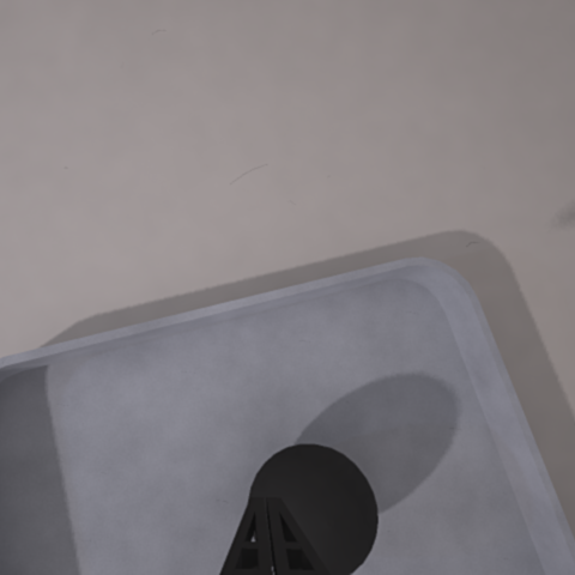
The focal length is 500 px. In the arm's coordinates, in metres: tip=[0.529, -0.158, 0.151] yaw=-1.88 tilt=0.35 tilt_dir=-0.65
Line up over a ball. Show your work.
Ball: at (324, 502)
Where the gripper would land: (216, 460)
Offset right in the image ≈ 0.044 m
Offset up in the image ≈ -0.013 m
Image right, in the arm's axes = (cos(yaw), sin(yaw)) = (cos(-1.88), sin(-1.88)) = (-0.304, -0.953)
Image up, in the arm's axes = (-sin(yaw), cos(yaw)) = (0.953, -0.304)
Move = offset right × image right + offset up × image up = 0.044 × (-0.304, -0.953) + (-0.013) × (0.953, -0.304) = (-0.026, -0.038) m
New position = tip + move = (0.529, -0.158) + (-0.026, -0.038) = (0.503, -0.196) m
Length of the move = √((-0.026)² + (-0.038)²) = 0.046 m
Lined up before moving (within 0.02 m)? 0.046 ≥ 0.02, so no
